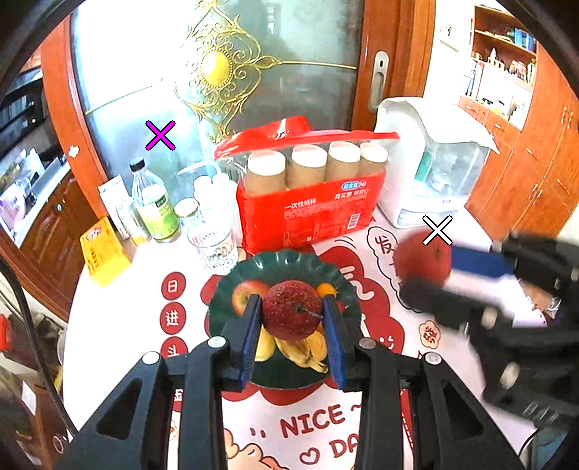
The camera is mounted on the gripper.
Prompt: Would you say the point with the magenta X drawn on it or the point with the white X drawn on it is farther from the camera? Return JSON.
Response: {"answer": "point with the white X drawn on it"}

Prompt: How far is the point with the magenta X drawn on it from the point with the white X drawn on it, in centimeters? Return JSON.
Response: {"answer_cm": 69.5}

